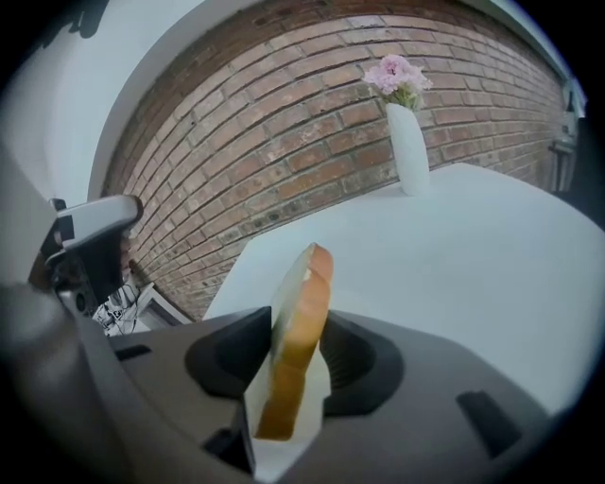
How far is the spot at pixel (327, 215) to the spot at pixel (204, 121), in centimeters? 45.8 cm.
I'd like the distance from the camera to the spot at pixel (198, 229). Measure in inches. 19.4 in.
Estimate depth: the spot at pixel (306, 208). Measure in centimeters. 43.2 cm.
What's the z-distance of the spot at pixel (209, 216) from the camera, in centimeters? 46.1 cm.
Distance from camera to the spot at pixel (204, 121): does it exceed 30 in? No.
